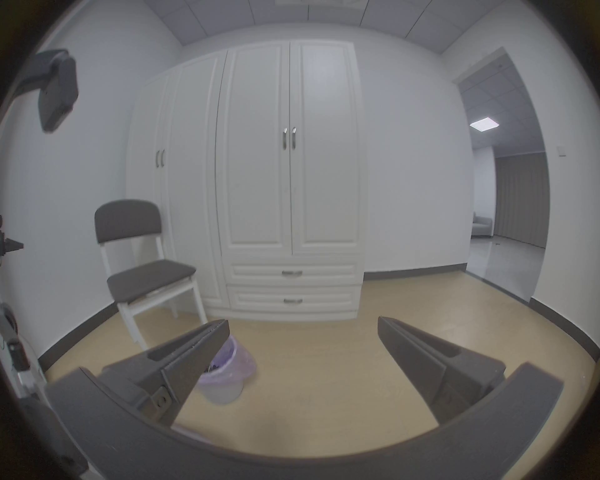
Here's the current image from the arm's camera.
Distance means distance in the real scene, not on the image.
1. Give me the direct distance from pixel (380, 282) to pixel (262, 378). Answer in a sentence.
I'd say 127.5 cm.
2. Need the closer of pixel (316, 314) and pixel (437, 162) to the camera. Answer in a sentence.
I'd say pixel (316, 314).
3. How far away from the viewer does pixel (231, 369) sit? Tell me briefly.
Roughly 39.3 cm from the viewpoint.
4. How much farther than pixel (322, 201) is pixel (380, 282) from the camera? Tell me briefly.
About 62.3 cm.
5. Distance, pixel (287, 180) to pixel (322, 201)? Tell me briefly.
About 20.2 cm apart.
6. Please report the distance between the lens and pixel (287, 180). Tell me briefly.
Looks like 76.8 cm.
7. Give me the range from the camera to pixel (262, 378). Tell me briefly.
Maybe 55.6 cm.
